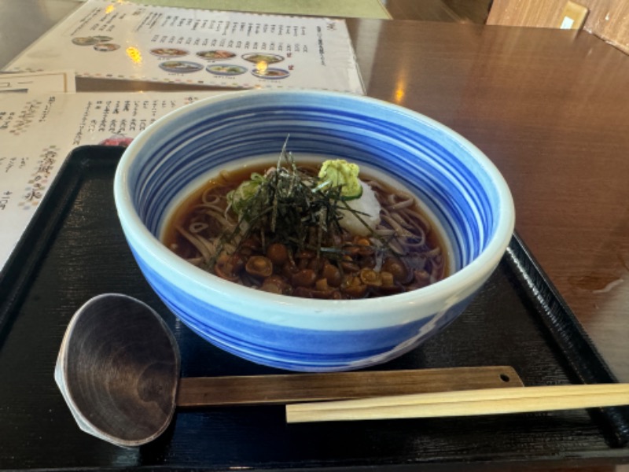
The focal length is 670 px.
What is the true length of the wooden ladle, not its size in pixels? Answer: 22.6 centimetres.
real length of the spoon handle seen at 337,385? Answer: 16.7 centimetres.
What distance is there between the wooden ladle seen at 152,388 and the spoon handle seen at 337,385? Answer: ~9.0 centimetres
